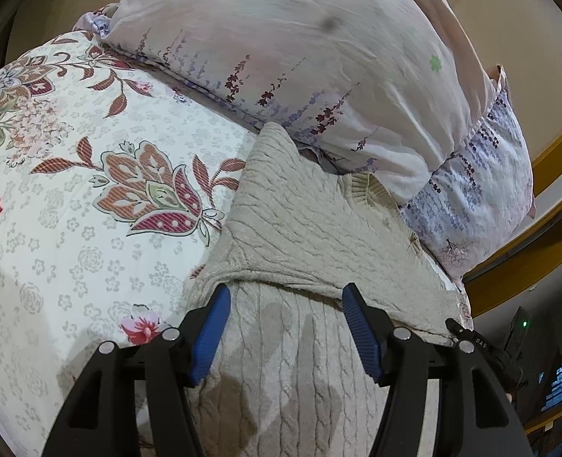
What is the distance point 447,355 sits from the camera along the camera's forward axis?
0.060 metres

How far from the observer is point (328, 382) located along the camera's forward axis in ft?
0.415

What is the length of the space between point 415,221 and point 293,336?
1.224 feet

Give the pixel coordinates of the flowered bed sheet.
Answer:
[79,231]

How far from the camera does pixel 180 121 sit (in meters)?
0.180

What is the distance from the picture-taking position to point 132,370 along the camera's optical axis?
58 millimetres

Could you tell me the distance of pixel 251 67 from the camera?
18.4 centimetres

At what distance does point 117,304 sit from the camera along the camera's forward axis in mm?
86

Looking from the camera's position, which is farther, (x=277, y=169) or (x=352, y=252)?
(x=352, y=252)

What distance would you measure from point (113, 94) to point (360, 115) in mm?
249

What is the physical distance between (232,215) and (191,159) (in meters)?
0.062

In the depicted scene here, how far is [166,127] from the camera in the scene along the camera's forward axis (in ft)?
0.544

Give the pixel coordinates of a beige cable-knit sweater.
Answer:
(319, 227)

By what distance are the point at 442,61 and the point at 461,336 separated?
0.395 metres

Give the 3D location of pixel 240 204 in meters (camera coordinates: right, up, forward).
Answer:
(-0.027, 0.015, 0.152)

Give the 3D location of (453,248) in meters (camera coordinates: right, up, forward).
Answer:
(0.404, -0.045, 0.442)

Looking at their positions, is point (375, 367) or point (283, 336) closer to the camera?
point (375, 367)

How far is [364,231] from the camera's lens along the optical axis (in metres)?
0.259

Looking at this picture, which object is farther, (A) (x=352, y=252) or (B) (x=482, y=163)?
(B) (x=482, y=163)
